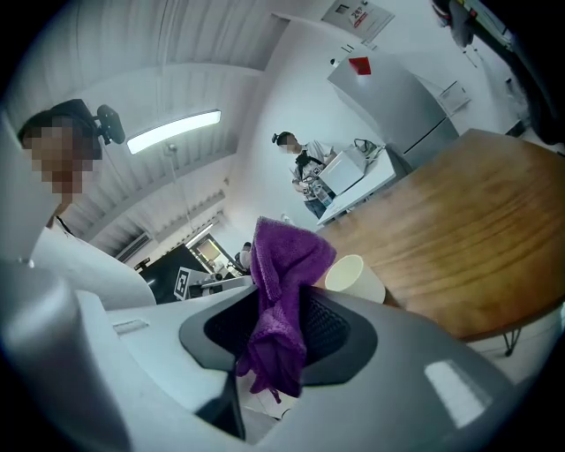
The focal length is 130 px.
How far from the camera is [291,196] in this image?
8.729 feet

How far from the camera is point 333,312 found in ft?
0.21

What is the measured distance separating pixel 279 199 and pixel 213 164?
182.3cm

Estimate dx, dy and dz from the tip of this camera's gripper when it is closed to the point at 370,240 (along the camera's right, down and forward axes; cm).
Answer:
(29.8, 0.4, 28.0)

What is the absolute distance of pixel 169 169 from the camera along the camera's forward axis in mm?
1948

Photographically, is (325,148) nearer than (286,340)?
No

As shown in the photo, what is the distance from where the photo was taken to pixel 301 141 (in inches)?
75.77

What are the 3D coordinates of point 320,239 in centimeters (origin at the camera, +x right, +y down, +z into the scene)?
(3.2, 1.4, 10.8)

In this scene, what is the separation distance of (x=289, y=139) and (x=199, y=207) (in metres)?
3.66

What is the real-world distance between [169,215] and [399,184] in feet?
13.97

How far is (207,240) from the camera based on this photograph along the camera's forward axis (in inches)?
173.72

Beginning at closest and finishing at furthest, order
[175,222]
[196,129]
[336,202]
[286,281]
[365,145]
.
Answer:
[286,281] → [336,202] → [365,145] → [196,129] → [175,222]

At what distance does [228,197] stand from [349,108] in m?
4.16

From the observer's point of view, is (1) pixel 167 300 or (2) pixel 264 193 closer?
(1) pixel 167 300

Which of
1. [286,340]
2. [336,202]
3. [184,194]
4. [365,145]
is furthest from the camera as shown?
[184,194]

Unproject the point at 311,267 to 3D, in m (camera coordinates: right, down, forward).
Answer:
(0.024, 0.037, 0.104)

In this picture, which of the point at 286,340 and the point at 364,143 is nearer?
the point at 286,340

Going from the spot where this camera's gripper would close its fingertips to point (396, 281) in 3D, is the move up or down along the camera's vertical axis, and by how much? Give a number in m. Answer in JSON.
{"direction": "down", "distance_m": 0.065}

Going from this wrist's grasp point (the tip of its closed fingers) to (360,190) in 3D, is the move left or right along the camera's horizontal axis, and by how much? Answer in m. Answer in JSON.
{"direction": "right", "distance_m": 0.530}

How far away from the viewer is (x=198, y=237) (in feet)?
14.04

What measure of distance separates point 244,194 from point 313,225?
7.126ft

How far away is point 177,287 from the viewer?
9.25 inches

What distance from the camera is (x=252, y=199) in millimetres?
3548

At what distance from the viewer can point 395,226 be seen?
1.062 feet

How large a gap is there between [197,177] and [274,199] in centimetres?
191.5

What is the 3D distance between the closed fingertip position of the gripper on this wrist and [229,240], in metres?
4.97

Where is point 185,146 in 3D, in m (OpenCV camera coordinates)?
(-1.709, -1.382, 1.901)
